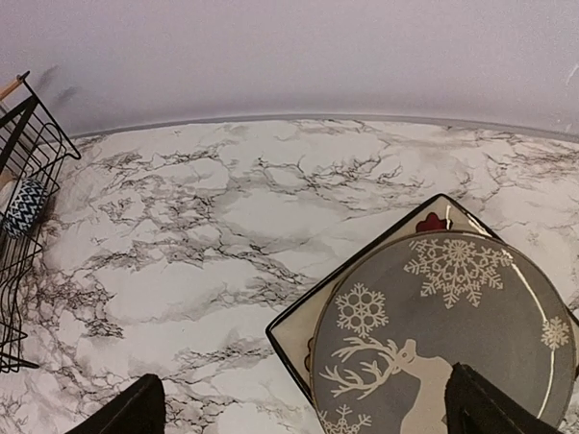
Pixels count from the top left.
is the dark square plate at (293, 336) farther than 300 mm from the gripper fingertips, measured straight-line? no
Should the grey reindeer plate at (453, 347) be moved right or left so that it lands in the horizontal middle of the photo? left
